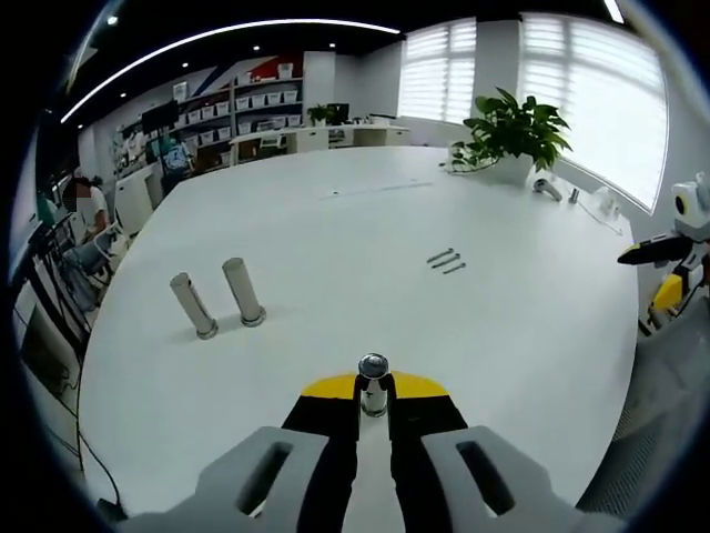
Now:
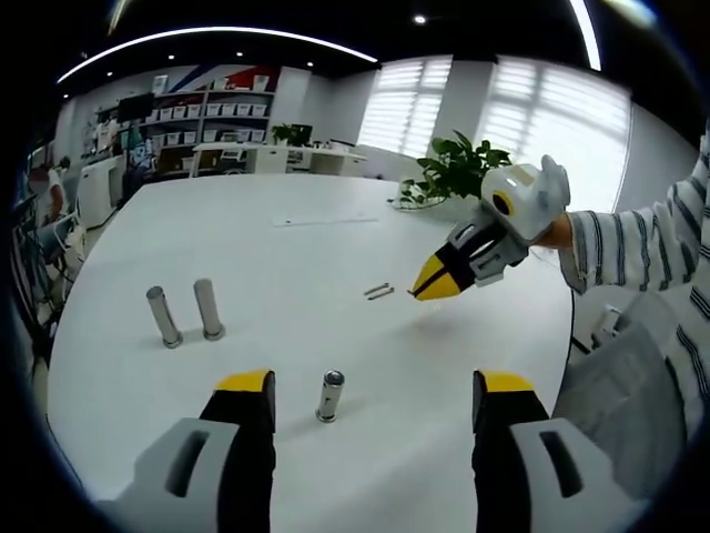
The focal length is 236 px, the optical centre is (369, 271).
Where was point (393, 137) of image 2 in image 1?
[433, 105]
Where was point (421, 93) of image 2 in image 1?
[452, 59]
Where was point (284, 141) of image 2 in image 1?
[322, 121]
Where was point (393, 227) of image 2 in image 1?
[448, 190]
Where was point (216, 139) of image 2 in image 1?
[252, 130]
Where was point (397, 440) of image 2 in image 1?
hidden
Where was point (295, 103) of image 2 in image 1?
[326, 84]
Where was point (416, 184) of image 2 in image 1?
[466, 146]
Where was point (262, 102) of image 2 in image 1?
[292, 88]
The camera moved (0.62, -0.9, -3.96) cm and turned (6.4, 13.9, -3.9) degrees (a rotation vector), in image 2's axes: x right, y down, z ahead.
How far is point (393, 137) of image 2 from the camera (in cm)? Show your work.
Match in image 1: (433, 105)
Lens distortion: too large to triangulate
Depth by eye ≈ 328.4 cm
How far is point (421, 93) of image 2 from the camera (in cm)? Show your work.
Match in image 1: (452, 59)
Lens distortion: too large to triangulate
Depth by eye ≈ 269.8 cm
